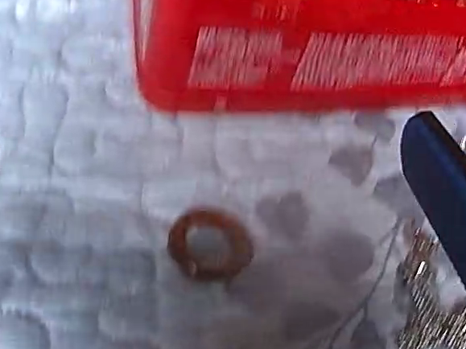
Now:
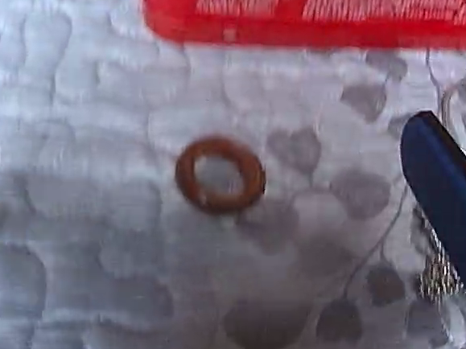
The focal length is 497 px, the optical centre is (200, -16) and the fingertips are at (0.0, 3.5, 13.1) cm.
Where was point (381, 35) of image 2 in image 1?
[369, 97]
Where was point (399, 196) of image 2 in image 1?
[383, 257]
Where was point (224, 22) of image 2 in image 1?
[214, 94]
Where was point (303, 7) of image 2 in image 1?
[291, 78]
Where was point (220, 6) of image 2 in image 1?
[210, 81]
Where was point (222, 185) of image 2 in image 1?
[212, 254]
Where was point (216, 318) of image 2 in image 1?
out of view
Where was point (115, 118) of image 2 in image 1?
[110, 190]
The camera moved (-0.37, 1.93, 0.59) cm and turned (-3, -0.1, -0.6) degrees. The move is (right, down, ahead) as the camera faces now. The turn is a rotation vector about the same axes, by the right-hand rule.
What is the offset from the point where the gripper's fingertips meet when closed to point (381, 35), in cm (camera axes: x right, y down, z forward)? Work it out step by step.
Match in image 1: (369, 97)
Lens distortion: too large to triangulate
Depth by eye ~ 21.4 cm
Right of the camera ~ 8.2 cm
Down from the camera ~ 2.3 cm
From the fingertips = (right, down, depth) - fingertips = (8.2, 2.3, 21.4) - (0.0, 3.5, 13.1) = (8.2, -1.2, 8.3) cm
Between the fingers? no
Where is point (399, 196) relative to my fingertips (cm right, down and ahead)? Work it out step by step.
Match in image 1: (383, 257)
Lens distortion: too large to triangulate
Depth by eye ~ 16.3 cm
Right of the camera ~ 7.5 cm
Down from the camera ~ 7.9 cm
From the fingertips = (right, down, depth) - fingertips = (7.5, 7.9, 16.3) - (0.0, 3.5, 13.1) = (7.5, 4.4, 3.2) cm
Between the fingers? no
